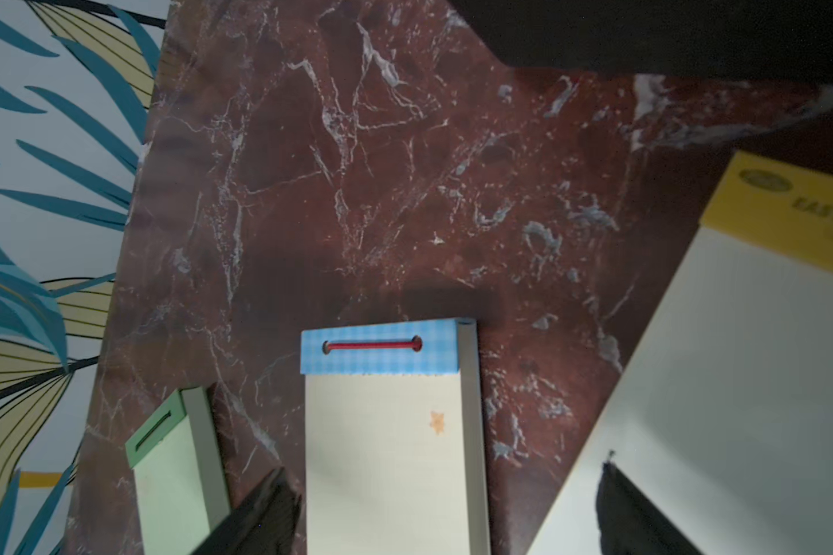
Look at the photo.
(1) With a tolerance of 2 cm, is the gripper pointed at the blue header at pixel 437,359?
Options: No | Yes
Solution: Yes
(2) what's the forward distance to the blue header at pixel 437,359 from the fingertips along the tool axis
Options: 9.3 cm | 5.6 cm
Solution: 5.6 cm
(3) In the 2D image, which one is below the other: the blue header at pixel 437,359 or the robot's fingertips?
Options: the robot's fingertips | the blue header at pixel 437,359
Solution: the robot's fingertips
